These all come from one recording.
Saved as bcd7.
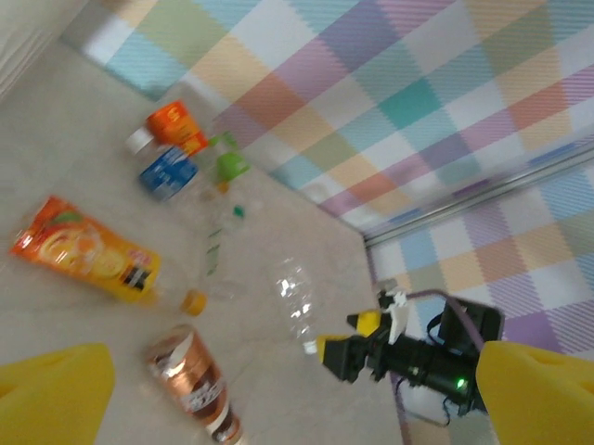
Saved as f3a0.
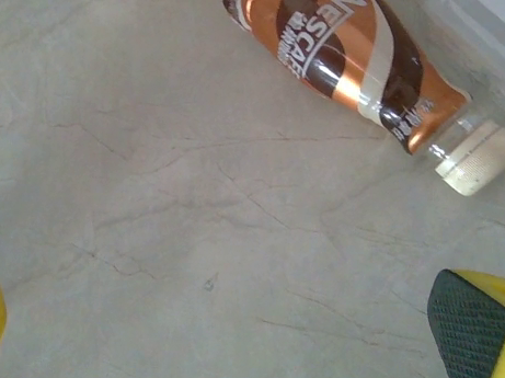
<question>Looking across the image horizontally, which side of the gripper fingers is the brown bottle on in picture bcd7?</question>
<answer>left</answer>
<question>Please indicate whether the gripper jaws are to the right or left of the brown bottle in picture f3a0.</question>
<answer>left</answer>
